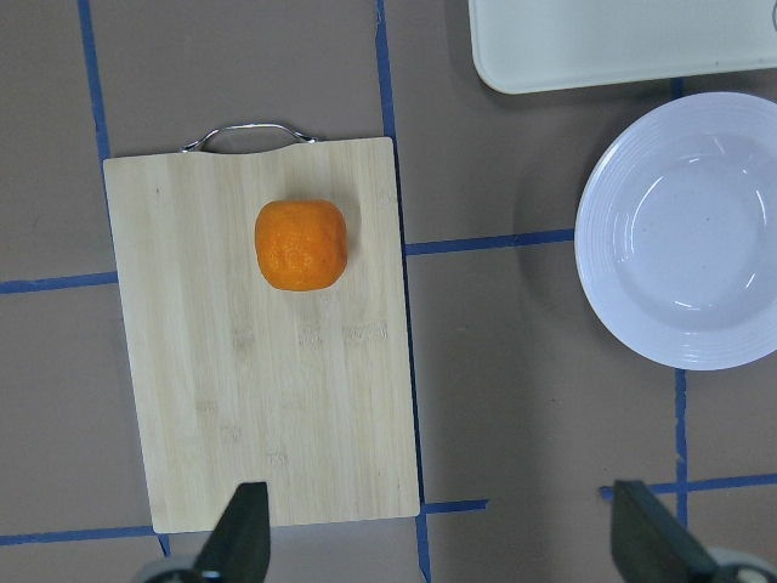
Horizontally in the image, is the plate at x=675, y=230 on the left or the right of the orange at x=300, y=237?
right
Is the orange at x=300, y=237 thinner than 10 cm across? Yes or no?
yes
